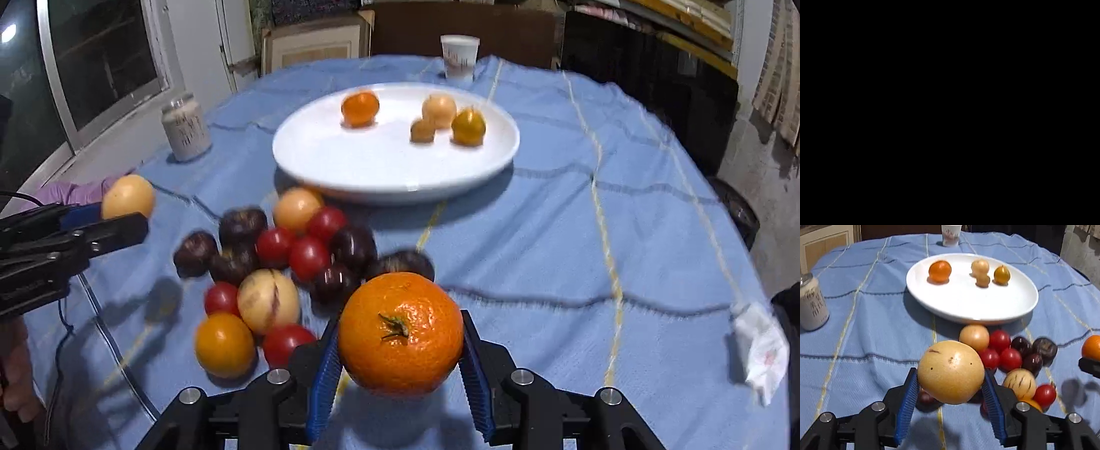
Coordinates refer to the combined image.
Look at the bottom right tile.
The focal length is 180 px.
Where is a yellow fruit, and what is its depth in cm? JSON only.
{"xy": [951, 372], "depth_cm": 10.3}
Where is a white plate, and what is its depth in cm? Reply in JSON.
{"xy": [1023, 302], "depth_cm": 32.4}
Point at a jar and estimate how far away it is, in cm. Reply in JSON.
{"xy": [809, 302], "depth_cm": 22.8}
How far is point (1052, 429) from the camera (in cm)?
6.2
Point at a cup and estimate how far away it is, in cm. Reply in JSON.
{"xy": [951, 234], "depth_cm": 53.3}
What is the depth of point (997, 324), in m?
0.267
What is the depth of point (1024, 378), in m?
0.180
